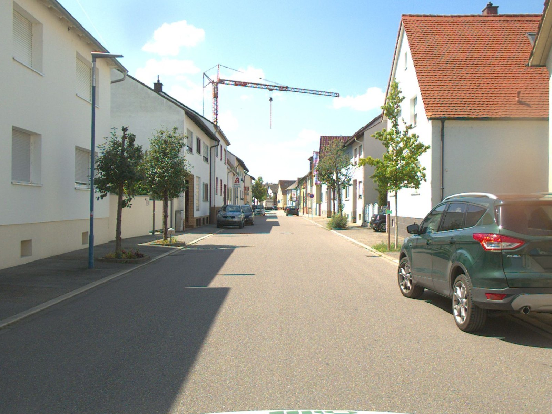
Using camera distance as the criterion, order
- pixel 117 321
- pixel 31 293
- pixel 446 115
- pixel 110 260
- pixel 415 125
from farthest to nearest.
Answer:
pixel 415 125
pixel 446 115
pixel 110 260
pixel 31 293
pixel 117 321

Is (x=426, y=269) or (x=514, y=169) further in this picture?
(x=514, y=169)

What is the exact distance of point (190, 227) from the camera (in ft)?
118

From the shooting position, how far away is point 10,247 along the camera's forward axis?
42.7 feet

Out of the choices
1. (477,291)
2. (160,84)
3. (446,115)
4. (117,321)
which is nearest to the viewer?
(477,291)

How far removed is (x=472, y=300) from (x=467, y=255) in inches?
20.6

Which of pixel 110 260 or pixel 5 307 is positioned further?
pixel 110 260

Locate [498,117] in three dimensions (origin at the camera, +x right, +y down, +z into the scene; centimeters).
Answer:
(856, -328, 2128)

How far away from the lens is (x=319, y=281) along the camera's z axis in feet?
38.3

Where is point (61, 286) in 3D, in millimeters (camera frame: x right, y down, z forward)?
(-4039, 1426, 10566)

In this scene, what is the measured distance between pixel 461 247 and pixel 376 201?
3486 centimetres

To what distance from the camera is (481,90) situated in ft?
73.4

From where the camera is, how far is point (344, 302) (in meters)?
9.03

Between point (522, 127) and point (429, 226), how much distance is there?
14.7 m

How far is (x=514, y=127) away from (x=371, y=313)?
16160 millimetres

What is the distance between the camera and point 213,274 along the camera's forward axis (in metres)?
12.7

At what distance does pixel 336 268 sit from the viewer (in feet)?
46.5

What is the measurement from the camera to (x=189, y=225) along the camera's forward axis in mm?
35963

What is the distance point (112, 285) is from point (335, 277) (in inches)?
185

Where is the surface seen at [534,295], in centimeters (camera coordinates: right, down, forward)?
(293, 96, 627)

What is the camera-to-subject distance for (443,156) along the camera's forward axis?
21456mm

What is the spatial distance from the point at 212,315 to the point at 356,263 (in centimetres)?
843
